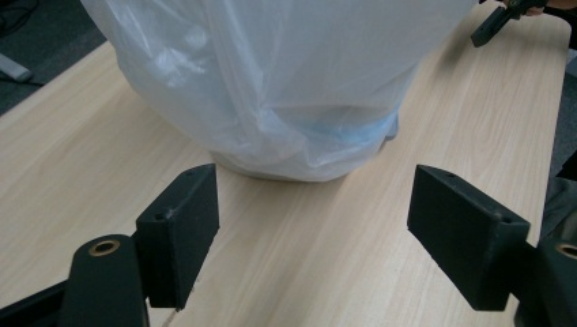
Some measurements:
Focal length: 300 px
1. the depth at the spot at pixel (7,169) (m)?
0.328 metres
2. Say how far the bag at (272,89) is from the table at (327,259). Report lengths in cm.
18.5 centimetres
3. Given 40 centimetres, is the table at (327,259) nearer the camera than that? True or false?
true
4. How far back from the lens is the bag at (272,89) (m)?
0.149 metres
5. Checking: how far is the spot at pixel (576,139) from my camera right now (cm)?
112.9 centimetres
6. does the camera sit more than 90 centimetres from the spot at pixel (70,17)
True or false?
true
